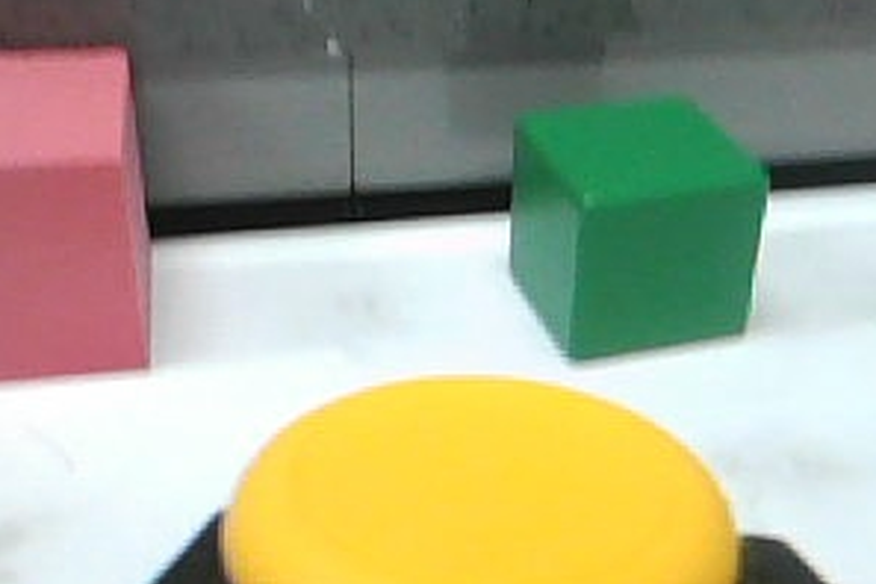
will need to grip the green cube, how wide is it
[centimetres] No need to be exact. Format: JSON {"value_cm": 7}
Tell me how far into the scene the green cube sits, measured from the camera. [centimetres] No need to be exact. Format: JSON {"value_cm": 33}
